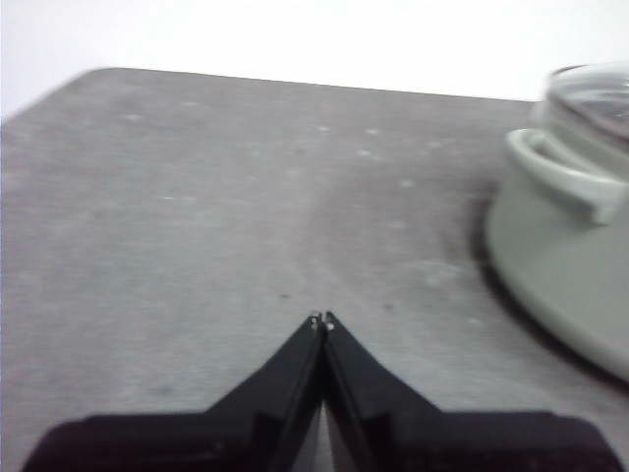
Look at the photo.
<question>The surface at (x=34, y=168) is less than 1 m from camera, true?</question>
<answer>yes</answer>
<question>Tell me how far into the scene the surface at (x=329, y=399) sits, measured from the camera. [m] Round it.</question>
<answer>0.11 m</answer>
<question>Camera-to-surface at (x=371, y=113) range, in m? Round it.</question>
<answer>0.65 m</answer>
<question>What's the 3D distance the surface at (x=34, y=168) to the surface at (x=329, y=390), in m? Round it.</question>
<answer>0.43 m</answer>
